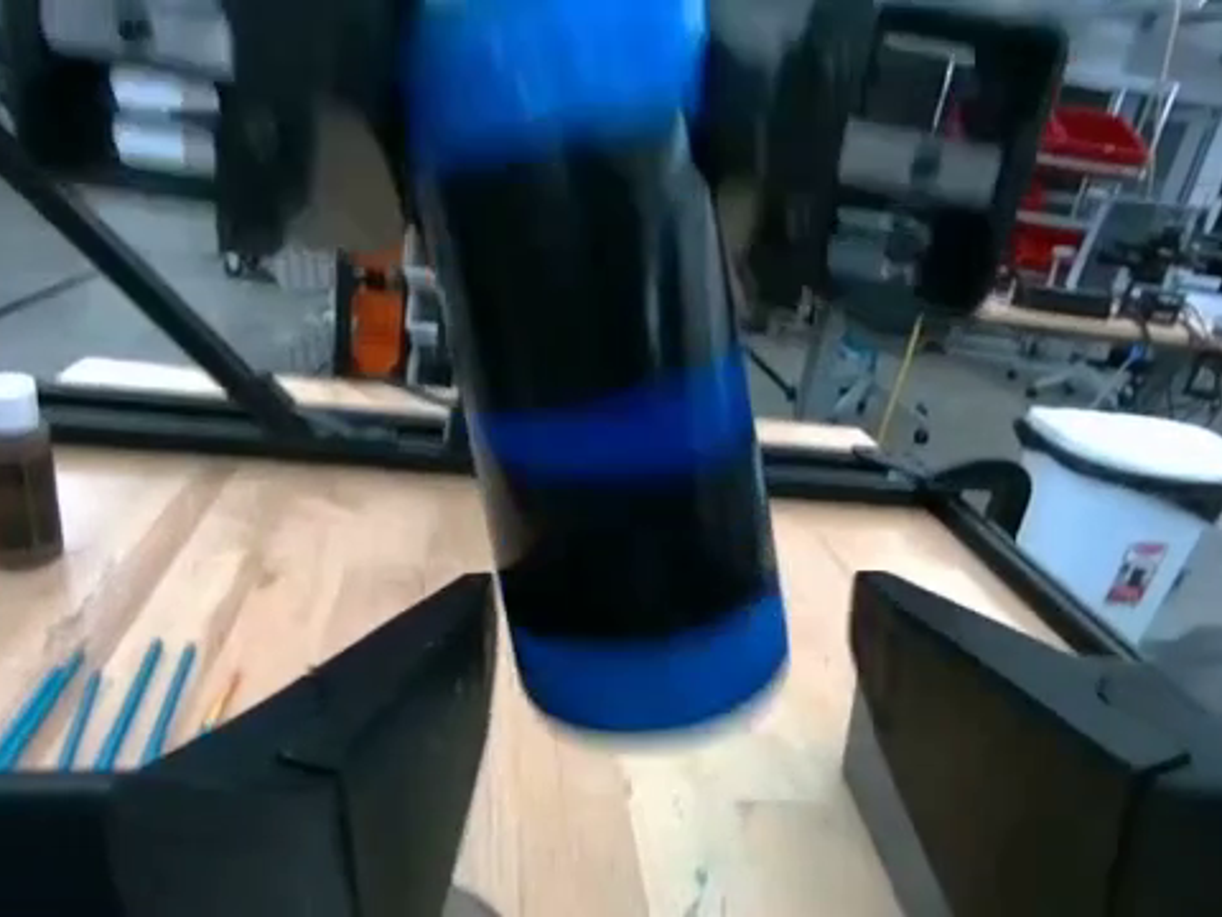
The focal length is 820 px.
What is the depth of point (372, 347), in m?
2.63
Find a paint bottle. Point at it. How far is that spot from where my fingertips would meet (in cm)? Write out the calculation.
Where the fingertips would meet: pixel (673, 604), depth ≈ 10.9 cm
Paint bottle: pixel (8, 429), depth ≈ 40.2 cm
Ahead = object depth − fingertip depth = 40.2 − 10.9 = 29.3 cm
Right of the fingertips ≈ -30.0 cm
Down from the fingertips ≈ -3.6 cm
Total distance = √(ahead² + right² + down²) = √(29.3² + (-30.0)² + (-3.6)²) = 42.1 cm
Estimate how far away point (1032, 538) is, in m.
1.89
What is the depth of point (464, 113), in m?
0.09
